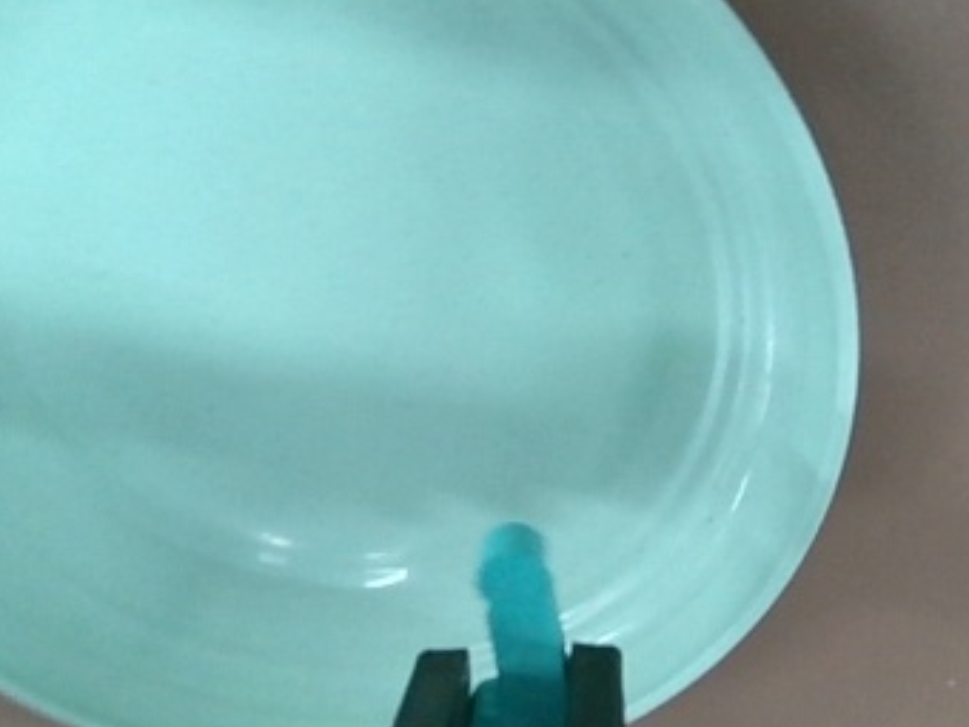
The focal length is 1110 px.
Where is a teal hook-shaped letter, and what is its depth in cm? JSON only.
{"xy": [514, 628], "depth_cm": 15.0}
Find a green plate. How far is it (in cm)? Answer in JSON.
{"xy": [180, 229], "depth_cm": 20.0}
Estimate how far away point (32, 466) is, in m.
0.222
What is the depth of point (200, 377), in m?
0.214
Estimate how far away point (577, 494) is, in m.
0.221
